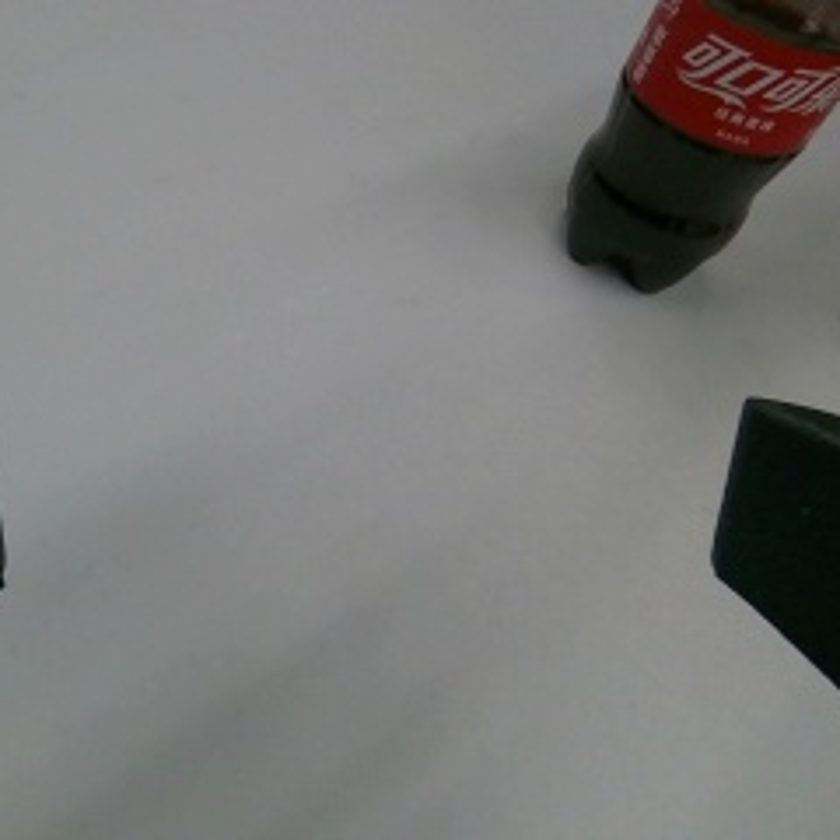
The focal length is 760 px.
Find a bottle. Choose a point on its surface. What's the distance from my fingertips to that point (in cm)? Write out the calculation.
Where the fingertips would meet: pixel (376, 433), depth ~ 11.2 cm
Bottle: pixel (743, 68), depth ~ 22.0 cm
Ahead = object depth - fingertip depth = 22.0 - 11.2 = 10.8 cm
Right of the fingertips ~ 11.7 cm
Down from the fingertips ~ -10.5 cm
Distance = sqrt(ahead**2 + right**2 + down**2) = sqrt(10.8**2 + 11.7**2 + (-10.5)**2) = 19.1 cm
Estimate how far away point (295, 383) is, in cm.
24.3
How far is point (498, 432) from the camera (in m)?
0.243
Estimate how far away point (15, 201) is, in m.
0.269
